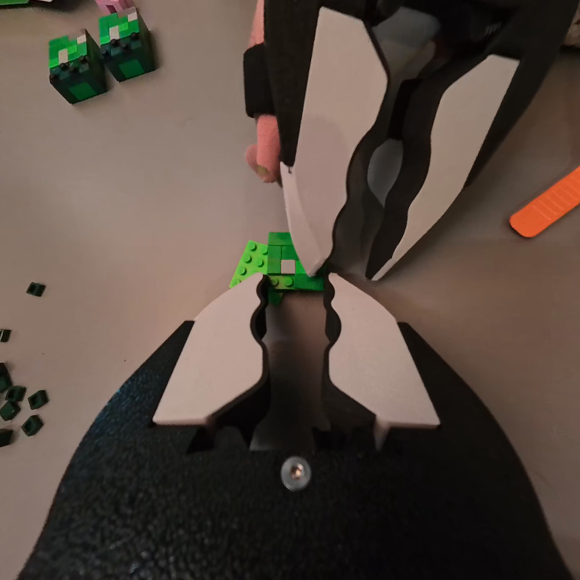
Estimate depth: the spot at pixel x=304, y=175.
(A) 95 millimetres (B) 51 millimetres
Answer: (A) 95 millimetres
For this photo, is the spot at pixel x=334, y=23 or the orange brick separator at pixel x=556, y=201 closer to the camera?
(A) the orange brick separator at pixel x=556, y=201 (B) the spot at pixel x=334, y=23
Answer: (B) the spot at pixel x=334, y=23
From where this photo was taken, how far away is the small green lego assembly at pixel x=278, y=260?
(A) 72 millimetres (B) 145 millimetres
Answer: (B) 145 millimetres
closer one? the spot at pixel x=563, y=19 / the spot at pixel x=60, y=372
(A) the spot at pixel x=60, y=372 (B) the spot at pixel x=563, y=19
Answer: (B) the spot at pixel x=563, y=19
